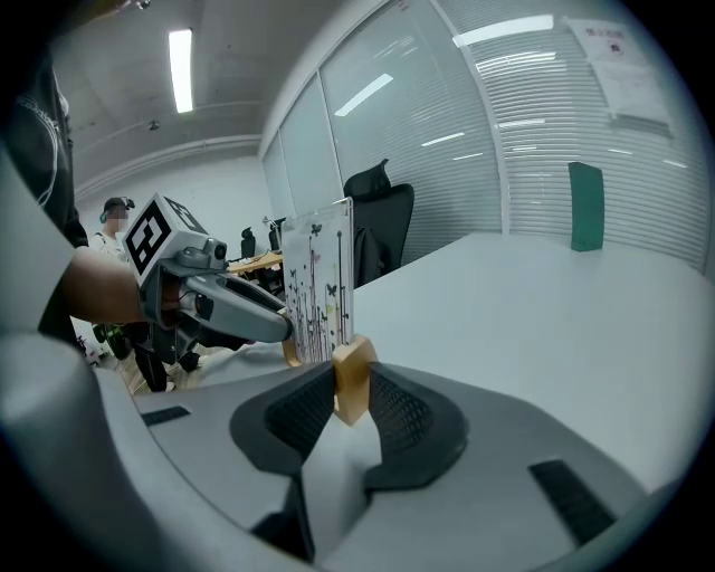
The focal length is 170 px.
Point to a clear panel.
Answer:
[318, 280]

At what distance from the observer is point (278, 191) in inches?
96.19

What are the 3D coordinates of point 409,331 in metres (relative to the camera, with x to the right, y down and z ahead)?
(0.066, 0.060, 0.202)

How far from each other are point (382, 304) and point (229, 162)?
4.005m

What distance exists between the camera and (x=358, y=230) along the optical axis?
31.22 inches

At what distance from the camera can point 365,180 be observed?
2.748 ft

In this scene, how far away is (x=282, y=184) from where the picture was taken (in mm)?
2264

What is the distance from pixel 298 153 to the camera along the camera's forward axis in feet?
5.358

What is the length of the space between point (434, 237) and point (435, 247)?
0.058 m

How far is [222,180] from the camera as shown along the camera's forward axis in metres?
2.384

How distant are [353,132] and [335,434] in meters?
1.522

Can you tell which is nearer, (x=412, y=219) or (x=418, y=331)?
(x=418, y=331)

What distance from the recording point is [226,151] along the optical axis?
7.424 ft

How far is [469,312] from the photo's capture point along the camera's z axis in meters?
0.204

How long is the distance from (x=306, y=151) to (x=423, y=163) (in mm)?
1401

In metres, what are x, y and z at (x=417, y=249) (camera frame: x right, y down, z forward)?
(0.378, -0.208, 1.007)

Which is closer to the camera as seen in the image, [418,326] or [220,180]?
[418,326]

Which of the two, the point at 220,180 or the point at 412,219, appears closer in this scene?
the point at 412,219
